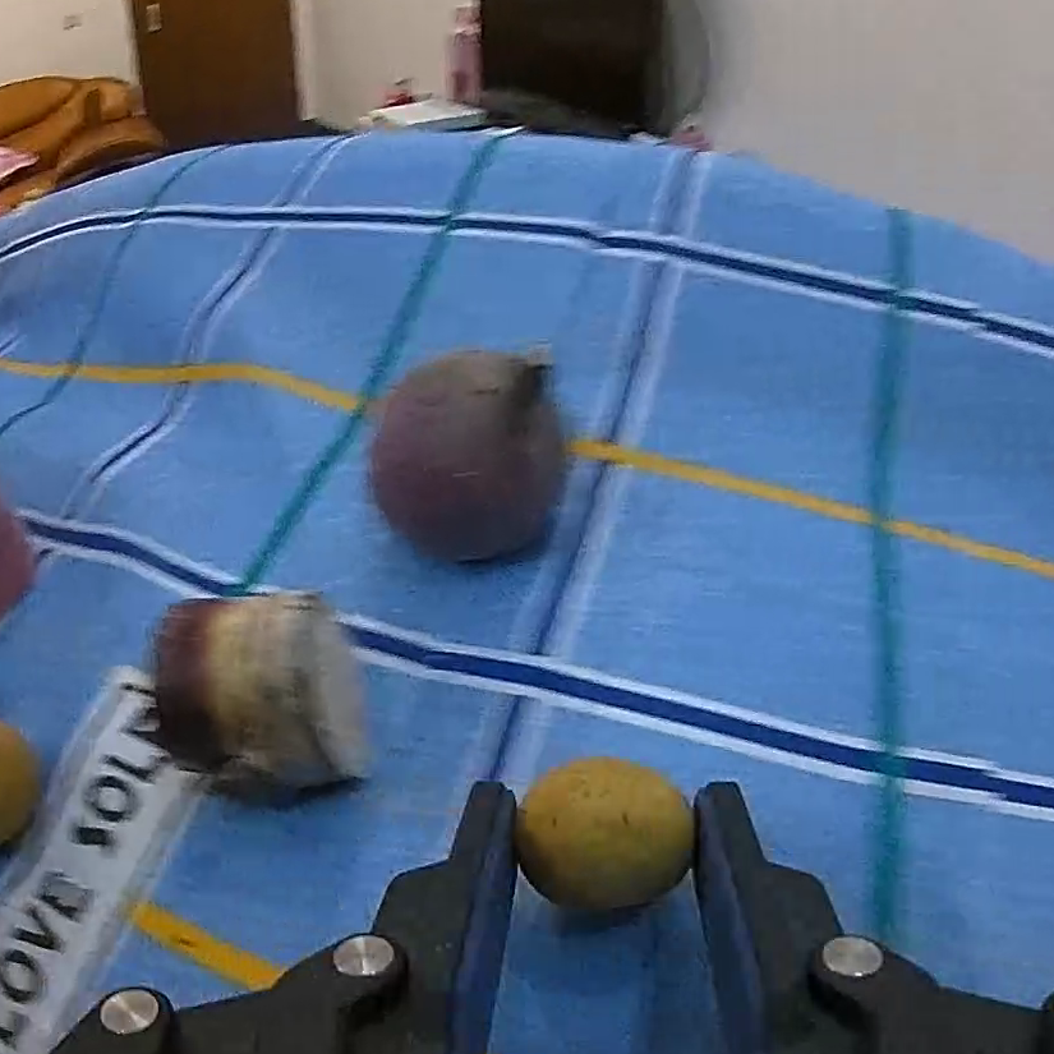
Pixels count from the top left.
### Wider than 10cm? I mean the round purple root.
No.

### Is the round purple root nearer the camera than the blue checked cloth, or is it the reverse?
The round purple root.

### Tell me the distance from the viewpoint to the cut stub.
~12.6cm.

